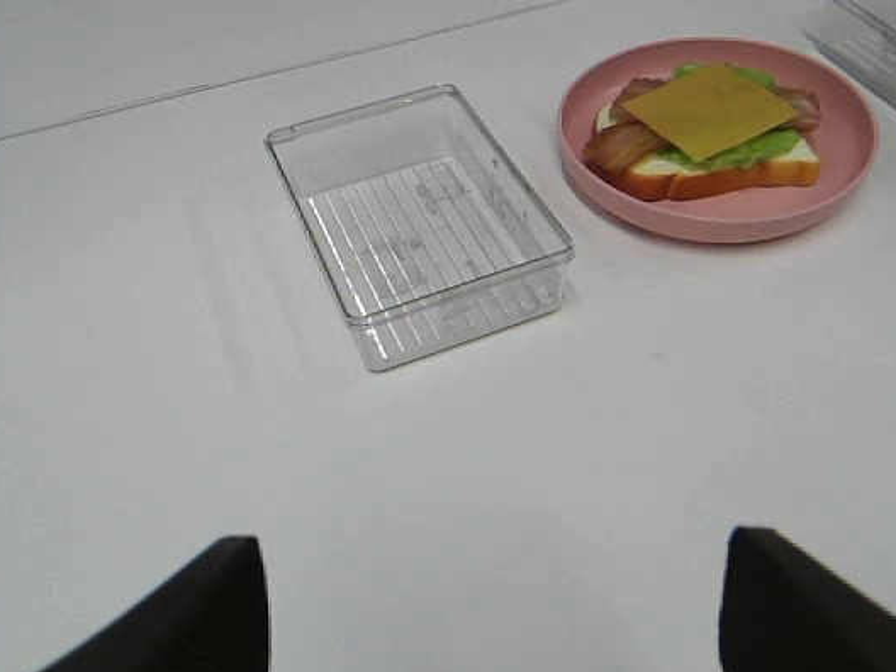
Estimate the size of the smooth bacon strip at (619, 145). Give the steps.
Actual span ≈ 4.4 cm
Edges: (590, 163), (648, 129)
Apparent span = √((648 - 590)² + (163 - 129)²) = 67 px
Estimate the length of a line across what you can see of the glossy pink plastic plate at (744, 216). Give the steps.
Actual span ≈ 20.3 cm
Edges: (560, 140), (876, 140)
Apparent span = 876 - 560 = 316 px
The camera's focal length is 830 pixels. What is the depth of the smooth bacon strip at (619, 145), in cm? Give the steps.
Depth = focal length · actual span / apparent span = 830 · 4.4 / 67 = 54.5 cm
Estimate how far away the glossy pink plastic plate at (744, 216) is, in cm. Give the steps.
Depth = focal length · actual span / apparent span = 830 · 20.3 / 316 = 53.3 cm
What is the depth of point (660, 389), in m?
0.455
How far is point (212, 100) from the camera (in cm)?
65.7
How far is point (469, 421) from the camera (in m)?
0.447
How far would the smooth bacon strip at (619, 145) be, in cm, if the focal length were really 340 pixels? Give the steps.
Depth = focal length · actual span / apparent span = 340 · 4.4 / 67 = 22.3 cm
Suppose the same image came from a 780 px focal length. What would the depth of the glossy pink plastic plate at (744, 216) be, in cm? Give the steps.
Depth = focal length · actual span / apparent span = 780 · 20.3 / 316 = 50.1 cm
